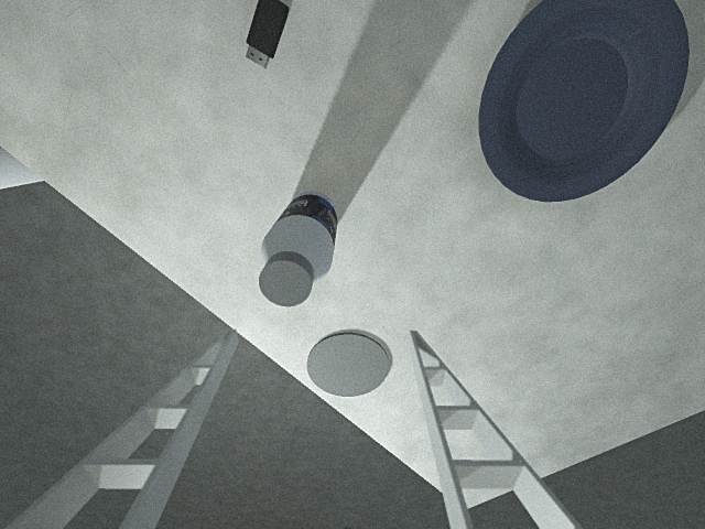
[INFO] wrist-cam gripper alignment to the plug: 0.05 metres to the left and 0.14 metres up.
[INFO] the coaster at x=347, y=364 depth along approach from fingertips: 0.17 metres.
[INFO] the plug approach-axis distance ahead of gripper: 0.18 metres.
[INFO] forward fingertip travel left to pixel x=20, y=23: 0.19 metres.
